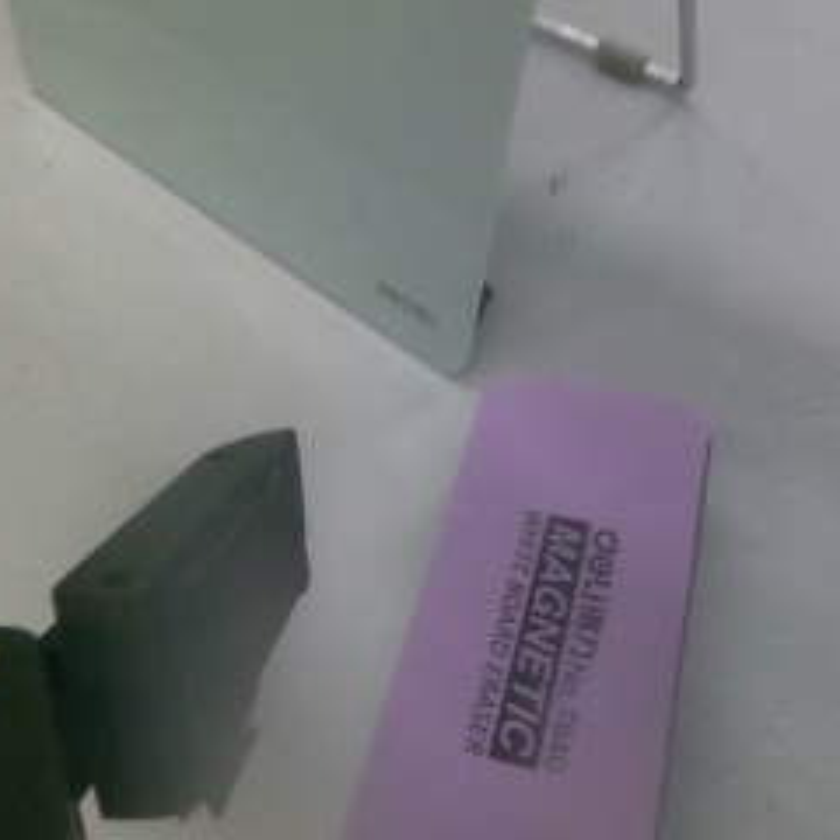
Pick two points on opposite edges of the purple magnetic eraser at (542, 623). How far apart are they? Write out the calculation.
True size ≈ 4.9 cm
Edge pixels: (417, 605), (680, 644)
Apparent size = sqrt((680 - 417)^2 + (644 - 605)^2) = 266 px
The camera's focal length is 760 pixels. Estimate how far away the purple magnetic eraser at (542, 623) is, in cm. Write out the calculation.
Distance from the camera = focal length * true size / apparent size = 760 * 4.9 / 266 = 14.0 cm
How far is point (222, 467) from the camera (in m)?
0.09
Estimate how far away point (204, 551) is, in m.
0.07
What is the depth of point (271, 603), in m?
0.09
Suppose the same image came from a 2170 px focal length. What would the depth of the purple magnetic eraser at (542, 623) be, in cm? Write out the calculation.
Distance from the camera = focal length * true size / apparent size = 2170 * 4.9 / 266 = 40.0 cm
